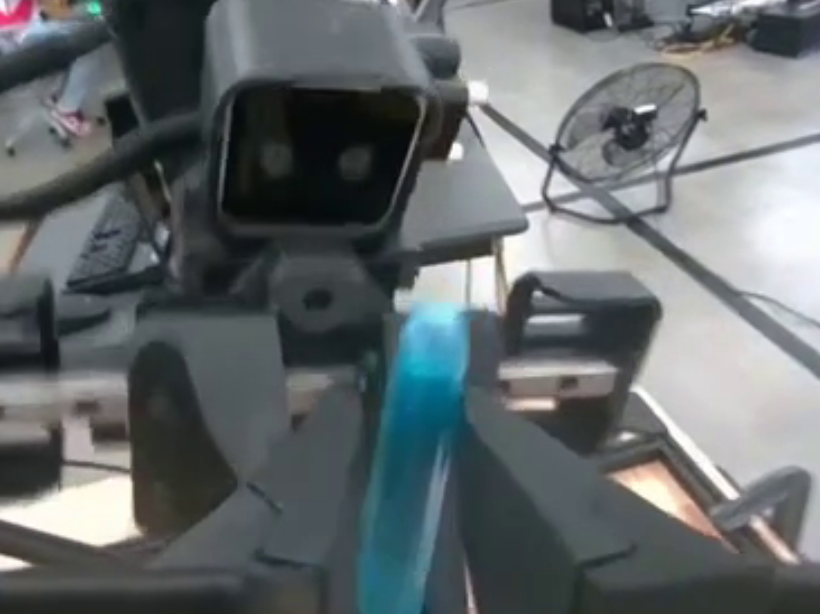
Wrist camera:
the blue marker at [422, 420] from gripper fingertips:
0.9 cm
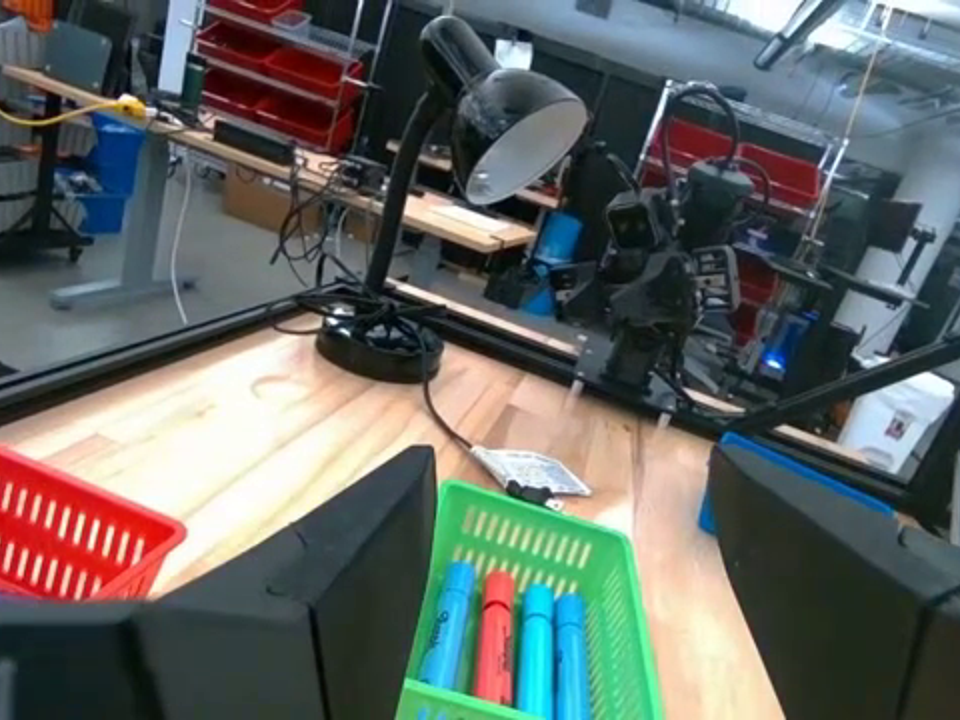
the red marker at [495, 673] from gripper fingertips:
22.7 cm
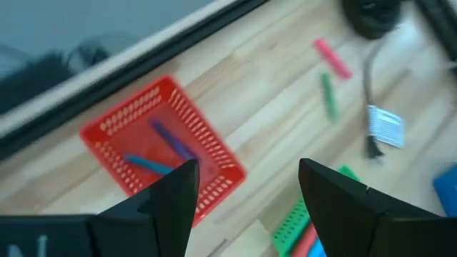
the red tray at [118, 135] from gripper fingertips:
23.0 cm
